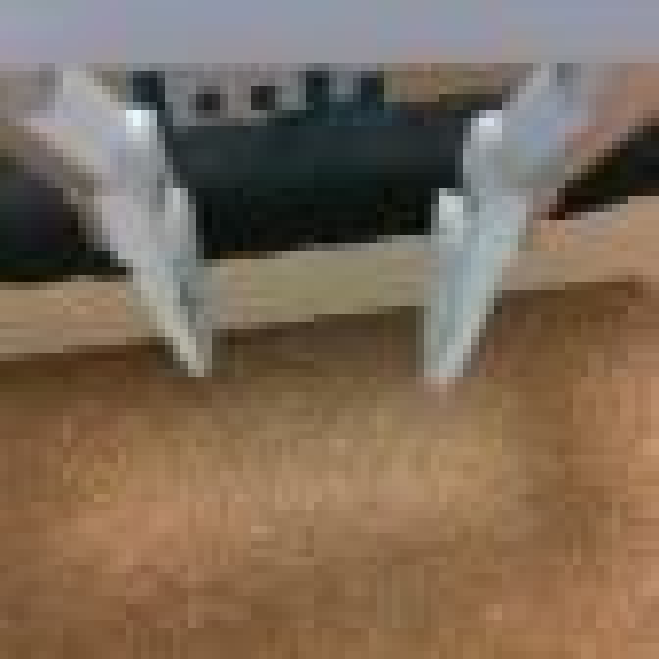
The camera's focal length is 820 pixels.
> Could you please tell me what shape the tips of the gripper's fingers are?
Tapered, narrowing towards the ends
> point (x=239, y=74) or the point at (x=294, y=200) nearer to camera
The point at (x=294, y=200)
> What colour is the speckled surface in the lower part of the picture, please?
Brown
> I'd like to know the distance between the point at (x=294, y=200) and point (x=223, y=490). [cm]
15.8 cm
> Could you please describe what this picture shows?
A pale two-fingered gripper is held open above a speckled brown surface, with a cream strip, a dark band and some blue markings behind it.
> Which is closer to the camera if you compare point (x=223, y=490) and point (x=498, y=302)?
Point (x=223, y=490)
